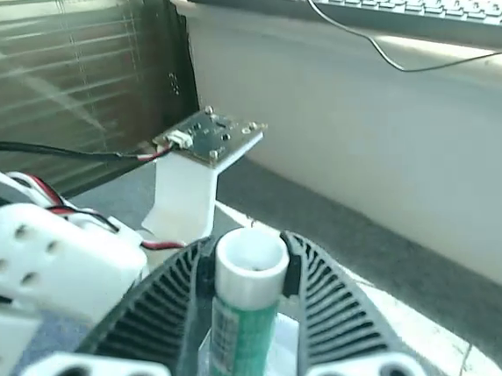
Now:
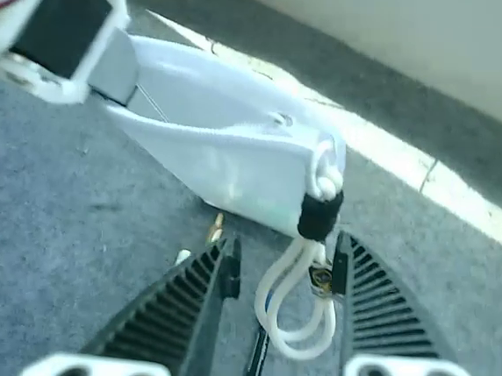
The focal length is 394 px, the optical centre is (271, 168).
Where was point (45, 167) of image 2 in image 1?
hidden
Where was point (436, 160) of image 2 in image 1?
[470, 345]
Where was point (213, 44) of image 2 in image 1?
[253, 222]
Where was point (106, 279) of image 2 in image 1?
out of view
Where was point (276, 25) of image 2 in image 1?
[304, 203]
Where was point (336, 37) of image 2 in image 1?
[359, 213]
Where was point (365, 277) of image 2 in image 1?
on the gripper
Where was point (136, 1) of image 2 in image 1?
hidden
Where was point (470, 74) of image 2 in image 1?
[488, 253]
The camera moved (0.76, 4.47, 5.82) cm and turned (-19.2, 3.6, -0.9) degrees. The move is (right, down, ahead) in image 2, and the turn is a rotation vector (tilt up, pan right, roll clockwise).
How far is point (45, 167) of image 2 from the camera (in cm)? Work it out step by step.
In image 1: hidden, so can't triangulate
Depth by eye: about 38.7 cm
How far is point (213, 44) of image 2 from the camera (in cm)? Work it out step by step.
In image 1: (253, 222)
Lens distortion: small
Corrected for the turn = (253, 222) rotated by (19.2, -3.6, 0.9) degrees = (228, 88)
Shift in y = 88 - 44 = 44 px
Pixels from centre = 88 - 168 = -80 px
Depth = (focal length * move down - pixels from centre * move ahead) / shift = (394 * 4.47 - (-80) * 5.82) / 44 = (1761.18 - (-465.6)) / 44 = 2226.78 / 44 = 50.6 cm
